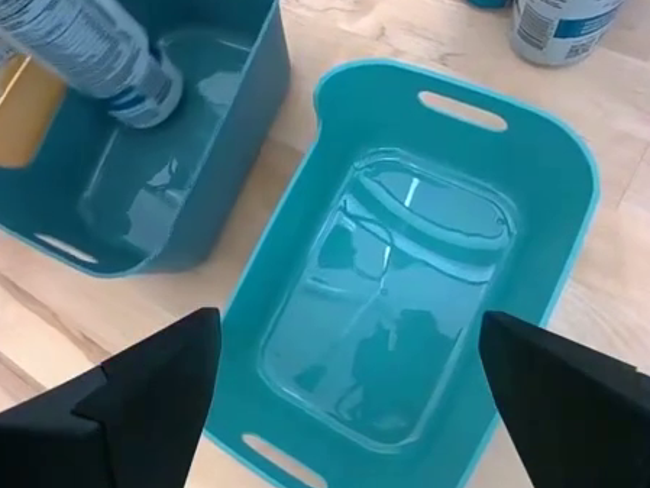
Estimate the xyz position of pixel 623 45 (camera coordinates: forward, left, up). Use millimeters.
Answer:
(294, -184, 123)

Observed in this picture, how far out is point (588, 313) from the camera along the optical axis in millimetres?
269

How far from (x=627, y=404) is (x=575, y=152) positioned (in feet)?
0.571

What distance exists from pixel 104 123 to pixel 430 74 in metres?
0.240

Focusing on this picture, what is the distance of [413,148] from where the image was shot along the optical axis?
0.967ft

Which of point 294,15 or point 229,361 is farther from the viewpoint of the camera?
point 294,15

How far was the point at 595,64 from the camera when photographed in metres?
0.295

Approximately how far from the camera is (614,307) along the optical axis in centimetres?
26.6

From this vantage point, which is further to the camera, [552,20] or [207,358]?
[552,20]

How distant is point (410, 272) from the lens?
290 mm

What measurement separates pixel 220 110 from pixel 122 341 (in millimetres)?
178

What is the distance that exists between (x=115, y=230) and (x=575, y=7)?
1.046 ft

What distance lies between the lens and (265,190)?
0.324 metres

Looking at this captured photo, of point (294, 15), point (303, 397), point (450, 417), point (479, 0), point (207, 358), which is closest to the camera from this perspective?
point (207, 358)

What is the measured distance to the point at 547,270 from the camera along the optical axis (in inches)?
8.74

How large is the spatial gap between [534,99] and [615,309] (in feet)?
0.444

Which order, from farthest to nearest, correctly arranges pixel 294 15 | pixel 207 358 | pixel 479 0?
pixel 294 15 → pixel 479 0 → pixel 207 358

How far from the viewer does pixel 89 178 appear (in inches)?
13.62

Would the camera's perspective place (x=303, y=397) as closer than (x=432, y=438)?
No

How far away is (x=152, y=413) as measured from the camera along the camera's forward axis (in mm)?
69

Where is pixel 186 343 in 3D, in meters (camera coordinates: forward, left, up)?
(0.082, 0.025, -0.018)

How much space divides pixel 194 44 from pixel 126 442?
348 millimetres

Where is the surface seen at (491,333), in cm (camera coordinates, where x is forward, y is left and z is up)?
(10.3, -3.6, -2.0)
